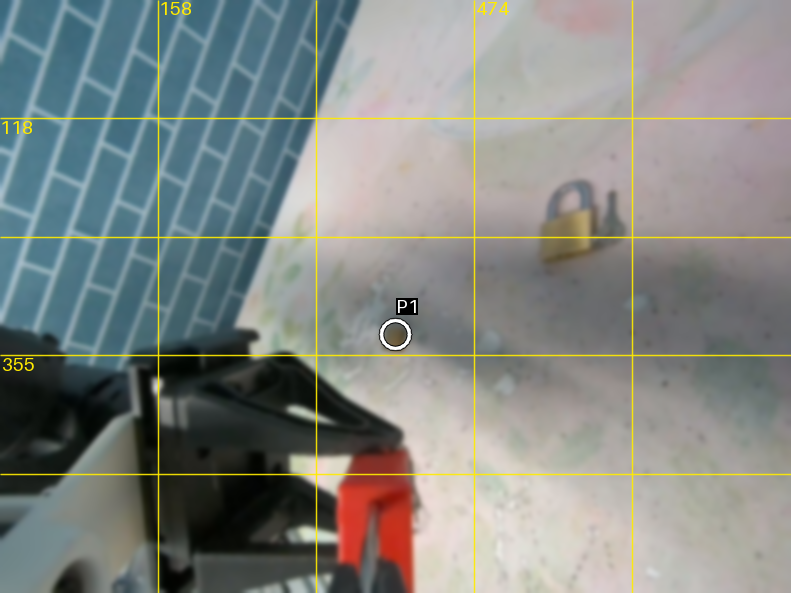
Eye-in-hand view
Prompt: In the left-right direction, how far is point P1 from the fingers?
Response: right by 0.035 m

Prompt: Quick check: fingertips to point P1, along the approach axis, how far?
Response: approx. 0.300 m

